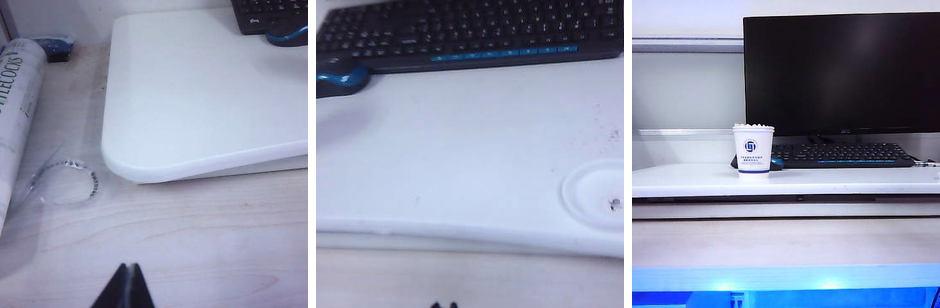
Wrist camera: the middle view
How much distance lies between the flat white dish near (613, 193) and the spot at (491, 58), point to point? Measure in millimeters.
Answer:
It's about 257mm.
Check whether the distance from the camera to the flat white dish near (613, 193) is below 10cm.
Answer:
no
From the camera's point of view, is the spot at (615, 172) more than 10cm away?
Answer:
yes
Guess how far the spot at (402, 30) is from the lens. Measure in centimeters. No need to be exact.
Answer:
Around 54cm.
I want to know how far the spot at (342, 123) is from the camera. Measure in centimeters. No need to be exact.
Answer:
Roughly 44cm from the viewpoint.
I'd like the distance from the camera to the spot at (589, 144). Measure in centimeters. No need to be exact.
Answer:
The camera is 32cm from the spot at (589, 144).
